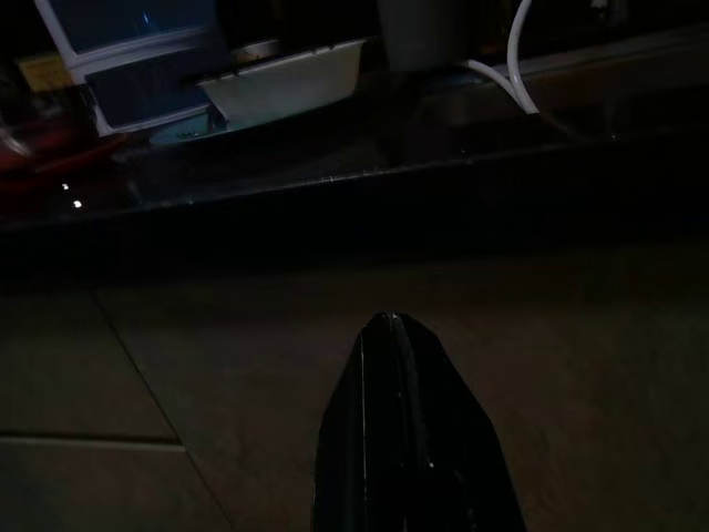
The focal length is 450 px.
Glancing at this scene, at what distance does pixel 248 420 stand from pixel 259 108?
253 millimetres

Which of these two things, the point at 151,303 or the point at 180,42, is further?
the point at 180,42

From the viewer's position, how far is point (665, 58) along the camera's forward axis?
20.42 inches

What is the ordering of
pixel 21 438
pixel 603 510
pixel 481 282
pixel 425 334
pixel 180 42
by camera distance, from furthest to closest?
pixel 180 42 > pixel 21 438 > pixel 603 510 > pixel 481 282 > pixel 425 334

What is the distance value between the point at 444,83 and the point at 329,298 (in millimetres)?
436

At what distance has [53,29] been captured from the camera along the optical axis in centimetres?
60.0

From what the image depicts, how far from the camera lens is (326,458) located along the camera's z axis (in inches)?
2.90

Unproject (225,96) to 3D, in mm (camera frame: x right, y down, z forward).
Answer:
(-101, -127, 358)

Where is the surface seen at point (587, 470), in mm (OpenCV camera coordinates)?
(161, 147, 297)

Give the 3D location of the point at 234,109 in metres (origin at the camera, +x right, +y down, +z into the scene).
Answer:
(-0.095, -0.119, 0.363)

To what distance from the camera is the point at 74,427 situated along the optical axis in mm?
438

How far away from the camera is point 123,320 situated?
1.126 ft

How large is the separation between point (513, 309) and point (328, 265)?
110 mm

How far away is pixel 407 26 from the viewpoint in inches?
21.88

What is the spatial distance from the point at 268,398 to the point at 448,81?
0.472 m

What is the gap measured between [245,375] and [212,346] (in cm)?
3.3

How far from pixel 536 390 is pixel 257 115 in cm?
28.7

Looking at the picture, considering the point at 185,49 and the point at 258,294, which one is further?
the point at 185,49

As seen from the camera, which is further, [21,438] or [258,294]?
[21,438]

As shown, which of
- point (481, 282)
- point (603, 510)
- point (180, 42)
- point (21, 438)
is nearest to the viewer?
point (481, 282)

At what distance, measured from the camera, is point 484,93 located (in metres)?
0.568

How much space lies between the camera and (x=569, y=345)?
0.831ft

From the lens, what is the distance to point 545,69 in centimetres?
56.9
